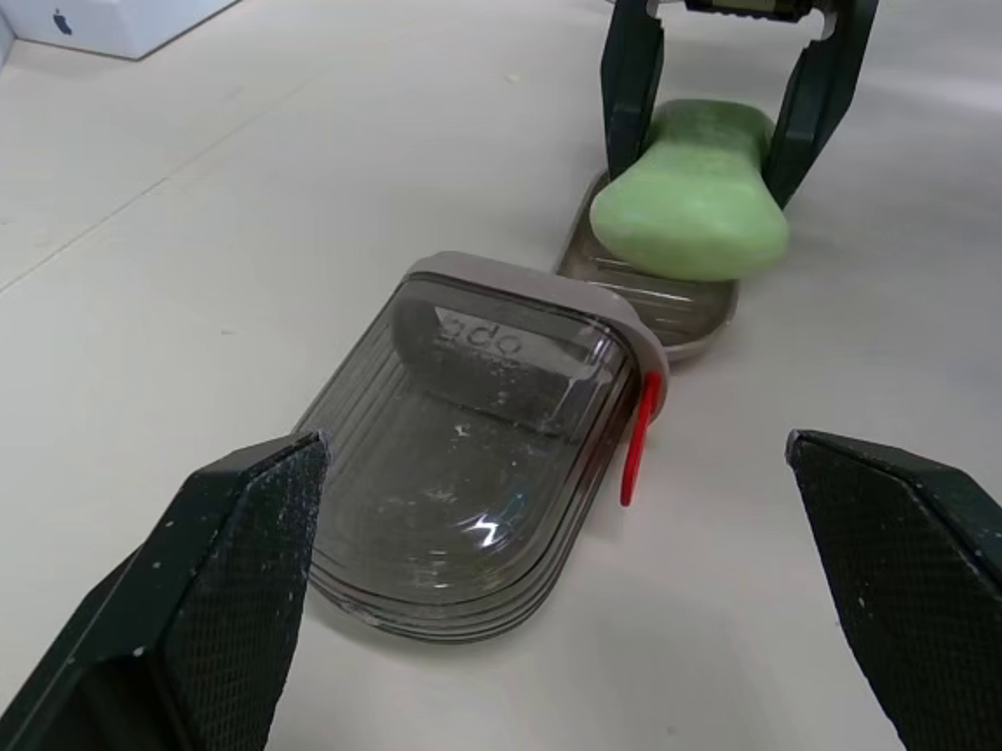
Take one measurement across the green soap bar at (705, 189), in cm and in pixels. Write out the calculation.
Real size ≈ 4.6 cm
Edge pixels: (605, 189), (765, 189)
Size in pixels = 765 - 605 = 160 px
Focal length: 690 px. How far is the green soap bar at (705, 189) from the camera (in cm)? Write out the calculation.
Distance from the camera = focal length × real size / size in pixels = 690 × 4.6 / 160 = 19.8 cm
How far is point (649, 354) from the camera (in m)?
0.16
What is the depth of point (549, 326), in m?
0.16
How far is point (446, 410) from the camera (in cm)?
16.9
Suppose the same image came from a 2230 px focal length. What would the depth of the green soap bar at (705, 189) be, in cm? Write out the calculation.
Distance from the camera = focal length × real size / size in pixels = 2230 × 4.6 / 160 = 64.1 cm
